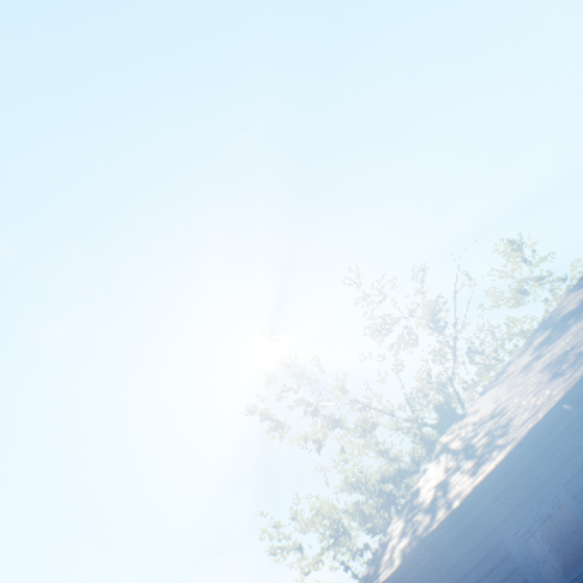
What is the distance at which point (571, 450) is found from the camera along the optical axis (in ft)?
18.5

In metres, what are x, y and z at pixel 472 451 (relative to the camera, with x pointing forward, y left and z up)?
(8.22, -2.86, -2.55)

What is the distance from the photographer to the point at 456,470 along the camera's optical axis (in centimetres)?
826

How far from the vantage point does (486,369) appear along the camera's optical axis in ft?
68.7

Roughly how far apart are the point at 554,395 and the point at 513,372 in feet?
15.7

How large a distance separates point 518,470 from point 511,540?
863mm

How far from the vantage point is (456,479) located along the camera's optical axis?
772 cm

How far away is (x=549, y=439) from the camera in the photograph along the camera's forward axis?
18.8 ft

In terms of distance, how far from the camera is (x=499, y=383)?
11.3 m

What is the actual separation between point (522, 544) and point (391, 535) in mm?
3676

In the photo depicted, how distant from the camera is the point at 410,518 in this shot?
29.6 ft

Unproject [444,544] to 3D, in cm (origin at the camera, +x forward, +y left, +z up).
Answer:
(663, -198, -328)

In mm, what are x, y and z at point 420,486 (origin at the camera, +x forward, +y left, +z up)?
(10897, -2708, -4094)

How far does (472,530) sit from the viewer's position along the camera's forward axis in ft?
21.3

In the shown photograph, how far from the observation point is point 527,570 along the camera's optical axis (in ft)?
18.8

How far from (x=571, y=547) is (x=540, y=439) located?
119cm
